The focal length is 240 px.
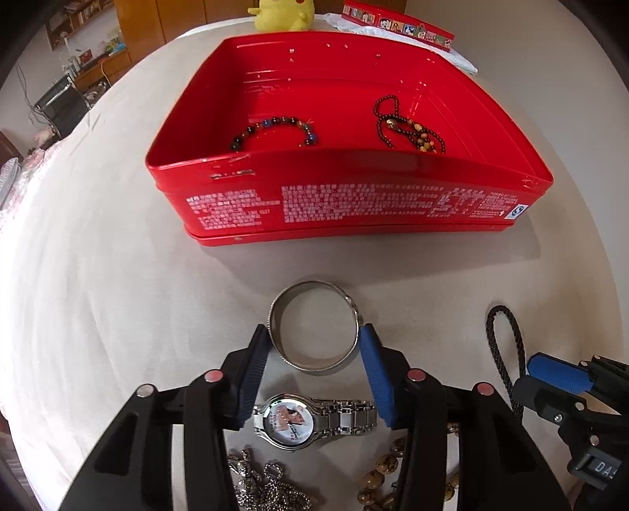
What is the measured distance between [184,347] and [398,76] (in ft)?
1.161

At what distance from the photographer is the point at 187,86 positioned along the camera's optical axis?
0.106m

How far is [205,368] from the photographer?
0.111 metres

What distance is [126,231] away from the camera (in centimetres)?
13.9

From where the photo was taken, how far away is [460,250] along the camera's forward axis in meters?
0.146

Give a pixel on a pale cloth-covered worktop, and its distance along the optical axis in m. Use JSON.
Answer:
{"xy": [117, 295], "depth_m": 0.121}

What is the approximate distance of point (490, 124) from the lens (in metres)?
0.148

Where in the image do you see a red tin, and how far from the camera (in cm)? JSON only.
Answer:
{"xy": [354, 196], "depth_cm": 10.8}

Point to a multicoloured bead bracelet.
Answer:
[274,131]

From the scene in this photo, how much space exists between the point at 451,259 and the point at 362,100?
190mm

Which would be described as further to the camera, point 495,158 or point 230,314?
point 495,158

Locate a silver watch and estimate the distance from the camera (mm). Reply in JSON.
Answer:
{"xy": [307, 421], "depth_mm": 97}

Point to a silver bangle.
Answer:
(314,326)

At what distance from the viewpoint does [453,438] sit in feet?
0.322

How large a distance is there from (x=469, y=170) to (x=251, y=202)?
10.7 cm

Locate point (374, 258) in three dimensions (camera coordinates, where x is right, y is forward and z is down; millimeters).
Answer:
(36, 140, -5)

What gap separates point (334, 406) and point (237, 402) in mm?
57

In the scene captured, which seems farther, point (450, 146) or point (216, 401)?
point (450, 146)

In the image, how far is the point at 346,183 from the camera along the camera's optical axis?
0.325 ft

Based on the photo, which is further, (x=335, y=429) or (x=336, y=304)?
(x=336, y=304)

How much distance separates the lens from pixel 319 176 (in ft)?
0.309

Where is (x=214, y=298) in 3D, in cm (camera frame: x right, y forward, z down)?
(-5.5, 12.6, 1.8)

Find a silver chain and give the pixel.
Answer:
(267, 488)
